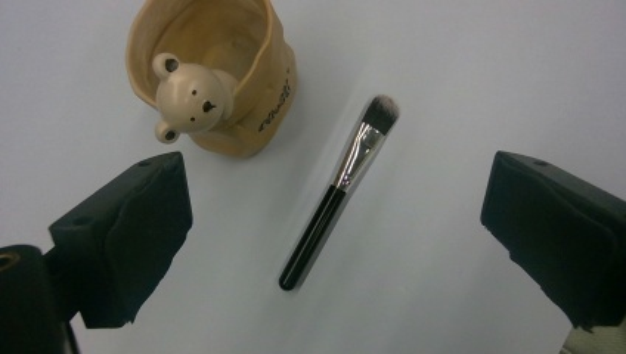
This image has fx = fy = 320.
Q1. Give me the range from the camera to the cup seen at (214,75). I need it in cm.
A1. 13.0

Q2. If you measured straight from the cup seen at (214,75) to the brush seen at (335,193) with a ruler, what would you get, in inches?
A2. 4.2

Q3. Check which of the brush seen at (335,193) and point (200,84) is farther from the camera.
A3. brush seen at (335,193)

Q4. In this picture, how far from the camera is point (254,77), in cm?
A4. 14.8

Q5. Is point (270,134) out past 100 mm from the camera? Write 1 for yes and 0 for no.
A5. 1

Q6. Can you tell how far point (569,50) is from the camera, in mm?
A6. 204

